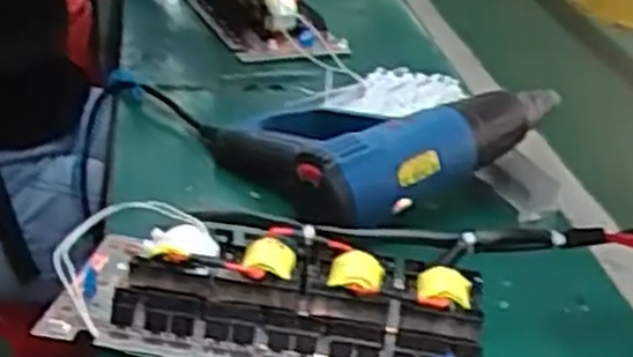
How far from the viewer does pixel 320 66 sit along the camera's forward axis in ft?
3.263

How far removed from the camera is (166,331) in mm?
572

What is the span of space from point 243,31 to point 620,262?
50.5cm

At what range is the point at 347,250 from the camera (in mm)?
617

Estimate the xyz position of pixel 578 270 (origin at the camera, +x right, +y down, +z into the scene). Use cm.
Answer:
(20.0, 7.1, 68.6)

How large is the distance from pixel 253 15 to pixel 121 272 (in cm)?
46.7

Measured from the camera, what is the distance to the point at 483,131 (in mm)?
756

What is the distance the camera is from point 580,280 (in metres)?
0.679

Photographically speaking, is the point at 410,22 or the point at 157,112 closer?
the point at 157,112

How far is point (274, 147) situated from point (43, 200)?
39.2 cm

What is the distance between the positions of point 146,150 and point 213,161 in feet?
0.241

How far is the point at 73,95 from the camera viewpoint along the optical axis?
1.139 m

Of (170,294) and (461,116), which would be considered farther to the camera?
(461,116)

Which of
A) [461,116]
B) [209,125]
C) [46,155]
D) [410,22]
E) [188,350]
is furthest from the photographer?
[410,22]

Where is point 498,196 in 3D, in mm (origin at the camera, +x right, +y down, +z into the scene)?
(155, 16, 768)

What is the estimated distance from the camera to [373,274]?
0.613 meters

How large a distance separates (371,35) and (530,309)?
0.579 metres

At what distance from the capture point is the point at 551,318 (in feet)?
2.152

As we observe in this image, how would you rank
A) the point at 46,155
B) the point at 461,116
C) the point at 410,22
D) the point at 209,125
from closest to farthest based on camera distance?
1. the point at 461,116
2. the point at 209,125
3. the point at 46,155
4. the point at 410,22

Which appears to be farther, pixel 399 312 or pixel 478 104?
pixel 478 104

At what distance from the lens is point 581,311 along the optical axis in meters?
0.661

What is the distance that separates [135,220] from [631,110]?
733 mm

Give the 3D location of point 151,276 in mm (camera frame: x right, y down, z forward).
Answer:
(-110, 66, 611)
